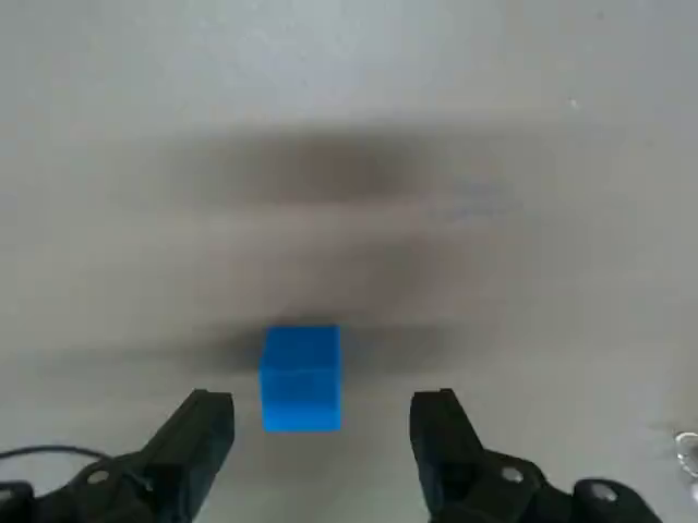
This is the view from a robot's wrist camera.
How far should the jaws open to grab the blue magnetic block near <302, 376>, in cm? 3.5
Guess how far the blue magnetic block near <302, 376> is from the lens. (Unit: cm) 17.8
